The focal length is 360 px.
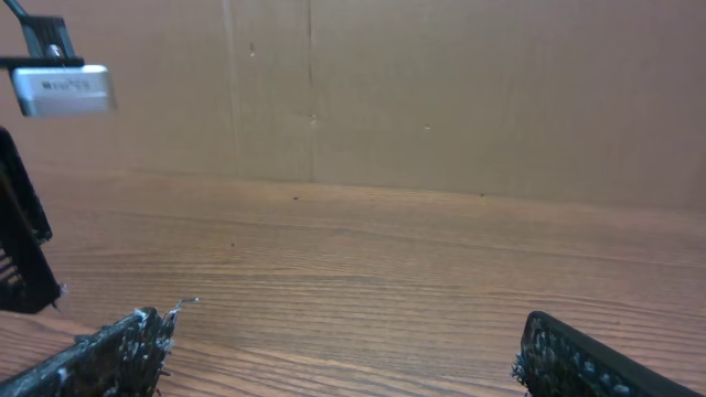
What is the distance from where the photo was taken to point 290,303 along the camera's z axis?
1.211ft

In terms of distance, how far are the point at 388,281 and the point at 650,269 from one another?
0.318 m

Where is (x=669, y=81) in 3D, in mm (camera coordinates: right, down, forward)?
(459, -166, 510)

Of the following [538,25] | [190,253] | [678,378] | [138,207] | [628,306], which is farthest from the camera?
[138,207]

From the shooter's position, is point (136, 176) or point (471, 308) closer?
point (471, 308)

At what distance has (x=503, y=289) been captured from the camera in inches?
15.38

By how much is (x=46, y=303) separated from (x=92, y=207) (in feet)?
1.518

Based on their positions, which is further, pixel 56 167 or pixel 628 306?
pixel 56 167

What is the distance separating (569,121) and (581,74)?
70 mm

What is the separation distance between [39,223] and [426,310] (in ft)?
1.078

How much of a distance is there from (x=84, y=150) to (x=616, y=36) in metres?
0.943

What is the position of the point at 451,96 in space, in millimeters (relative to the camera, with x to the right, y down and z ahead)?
(161, -159, 565)

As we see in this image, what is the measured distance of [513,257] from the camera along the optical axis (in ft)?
1.463

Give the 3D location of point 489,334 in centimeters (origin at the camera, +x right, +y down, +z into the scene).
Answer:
(13.0, 12.8, 33.2)

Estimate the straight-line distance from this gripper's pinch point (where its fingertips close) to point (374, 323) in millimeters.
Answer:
265

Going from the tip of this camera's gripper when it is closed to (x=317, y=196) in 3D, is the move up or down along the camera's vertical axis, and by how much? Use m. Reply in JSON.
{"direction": "up", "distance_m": 0.035}

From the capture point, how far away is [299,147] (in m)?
0.638

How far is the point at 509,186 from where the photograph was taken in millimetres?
604

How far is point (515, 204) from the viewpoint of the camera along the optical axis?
0.579m

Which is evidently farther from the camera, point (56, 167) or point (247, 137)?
point (56, 167)

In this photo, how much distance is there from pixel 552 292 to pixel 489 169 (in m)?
0.261

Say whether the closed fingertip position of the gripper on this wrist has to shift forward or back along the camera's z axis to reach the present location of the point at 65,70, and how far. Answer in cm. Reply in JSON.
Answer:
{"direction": "forward", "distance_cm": 8.9}

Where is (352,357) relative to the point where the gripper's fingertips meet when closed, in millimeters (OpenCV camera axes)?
(2, 104, 213)

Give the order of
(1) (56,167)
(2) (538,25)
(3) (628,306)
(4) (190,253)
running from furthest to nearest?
(1) (56,167) → (2) (538,25) → (4) (190,253) → (3) (628,306)

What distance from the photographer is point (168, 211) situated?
1.817 ft

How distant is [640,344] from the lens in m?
0.322

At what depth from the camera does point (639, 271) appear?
1.379 ft
